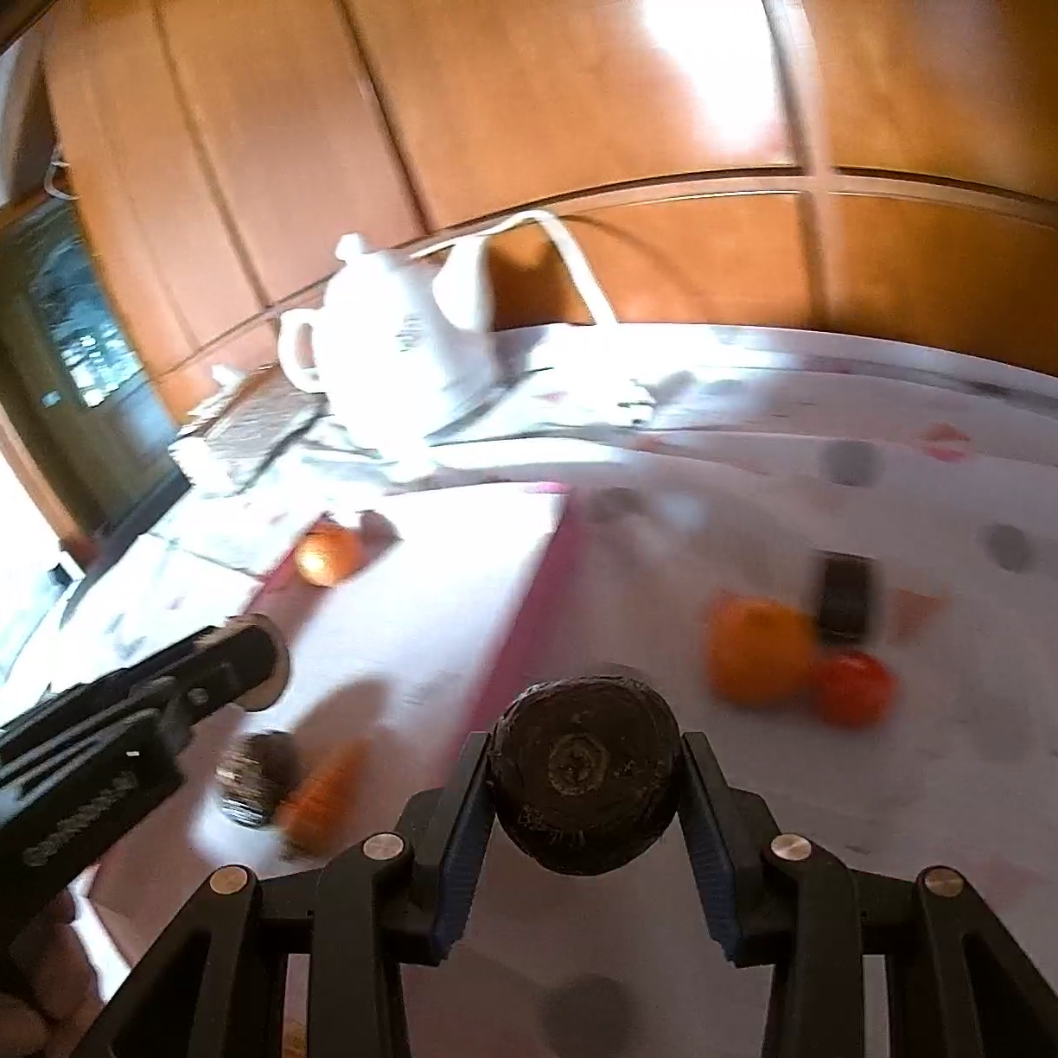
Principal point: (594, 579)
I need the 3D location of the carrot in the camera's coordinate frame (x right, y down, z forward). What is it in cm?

(-10.7, 7.6, 18.8)

